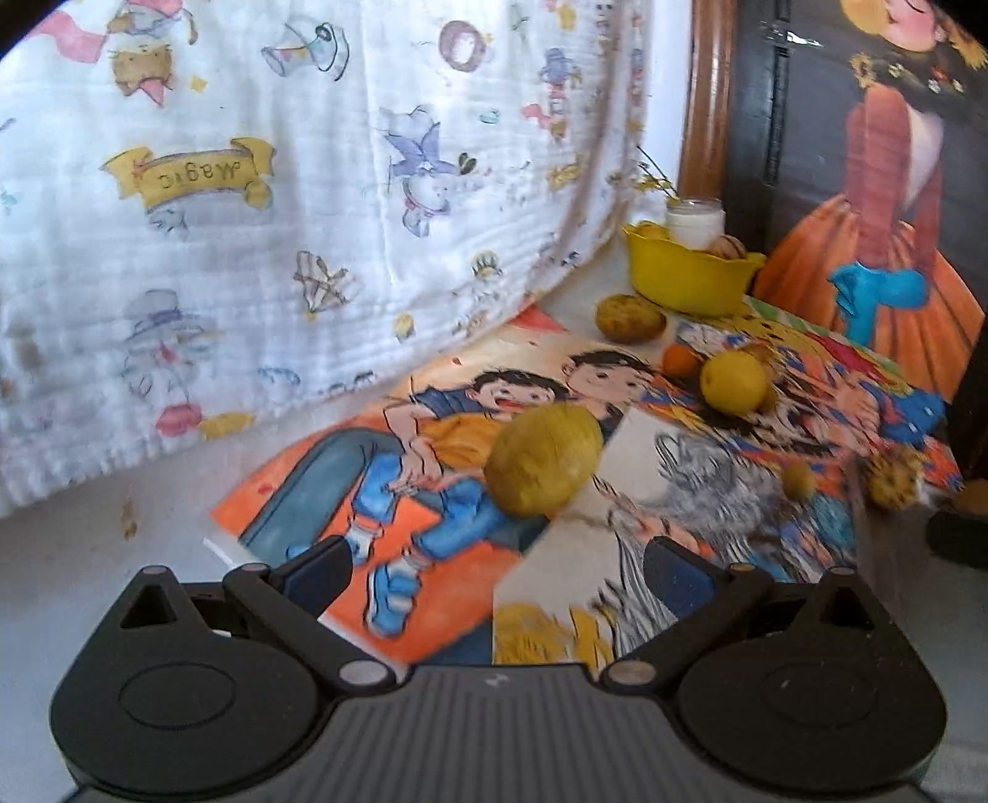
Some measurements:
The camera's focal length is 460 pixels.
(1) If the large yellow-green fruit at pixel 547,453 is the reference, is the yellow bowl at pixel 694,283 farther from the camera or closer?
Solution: farther
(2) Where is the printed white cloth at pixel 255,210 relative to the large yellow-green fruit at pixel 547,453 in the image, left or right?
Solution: left
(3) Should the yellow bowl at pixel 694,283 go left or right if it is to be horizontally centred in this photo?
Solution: left
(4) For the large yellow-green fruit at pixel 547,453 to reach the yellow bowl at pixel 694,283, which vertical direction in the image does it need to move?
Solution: up
